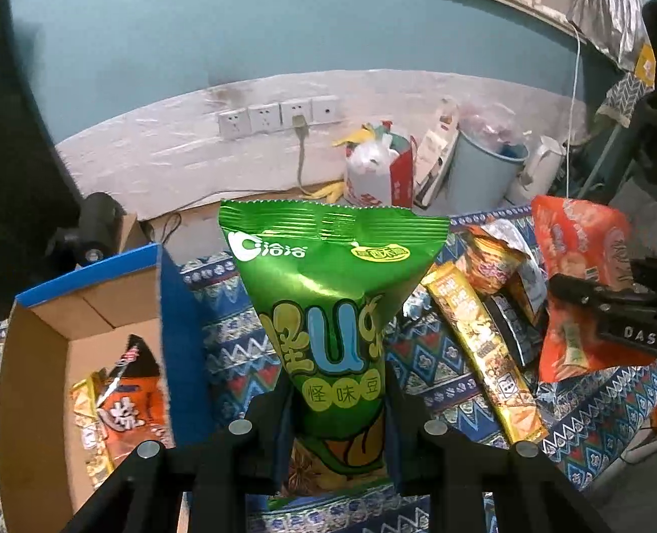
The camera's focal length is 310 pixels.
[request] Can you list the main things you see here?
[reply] Snack packets, an open cardboard box, a patterned cloth, wall sockets, a bucket
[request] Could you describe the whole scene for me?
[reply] A black gripper holds up a green snack bag over a blue patterned cloth. More snack packets lie on the cloth to the right, and an open cardboard box with a few packets inside sits on the left. Behind them are a row of wall sockets, a bucket and some other household items against a blue and white wall.
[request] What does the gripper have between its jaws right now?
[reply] A green snack bag
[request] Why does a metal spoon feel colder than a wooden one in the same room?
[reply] Metal conducts heat away from your hand faster than wood does.
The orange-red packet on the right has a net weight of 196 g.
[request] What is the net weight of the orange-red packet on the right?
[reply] 196 g
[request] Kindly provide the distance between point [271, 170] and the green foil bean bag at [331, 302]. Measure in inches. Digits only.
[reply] 35.3
